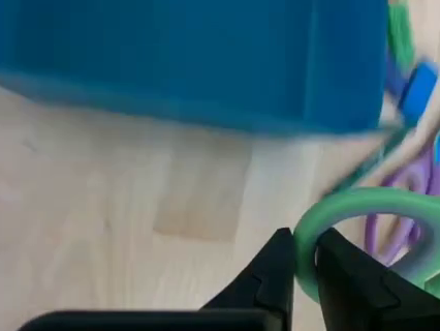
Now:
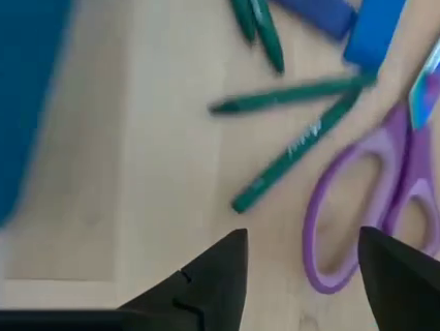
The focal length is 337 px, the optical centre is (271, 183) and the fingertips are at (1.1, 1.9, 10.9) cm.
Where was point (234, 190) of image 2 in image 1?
[323, 187]
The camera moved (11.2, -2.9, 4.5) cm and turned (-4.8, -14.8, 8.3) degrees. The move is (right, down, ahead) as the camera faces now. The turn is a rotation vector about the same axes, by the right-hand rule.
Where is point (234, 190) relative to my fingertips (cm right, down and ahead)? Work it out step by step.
In image 1: (323, 187)
Lens distortion: small
Without the rotation = (323, 187) rotated by (4.8, 14.8, -8.3) degrees = (416, 143)
Parallax in x = 416 - 234 = 182 px
Pixels from centre = 416 - 271 = 145 px
Depth = (focal length · move right - pixels from centre · move ahead) / parallax = (337 · 11.2 - 145 · 4.5) / 182 = (3774.4 - 652.5) / 182 = 3121.9 / 182 = 17.2 cm
Right of the camera = (x - centre x) · depth / focal length = (234 - 271) · 17.2 / 337 = -1.9 cm
Down from the camera = (y - centre y) · depth / focal length = (190 - 183) · 17.2 / 337 = 0.4 cm
Offset = (right, down, depth) - fingertips = (-1.9, 0.4, 17.2) - (1.1, 1.9, 10.9) = (-3.0, -1.5, 6.3) cm
Is that point where the fingertips would close? no
